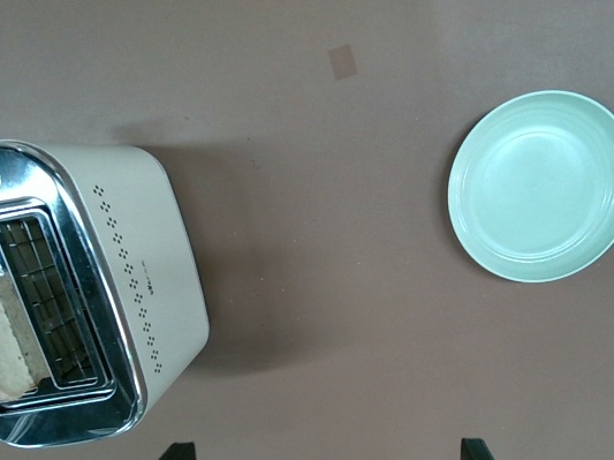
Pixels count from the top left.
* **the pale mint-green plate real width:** 20.1 cm.
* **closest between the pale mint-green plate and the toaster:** The toaster.
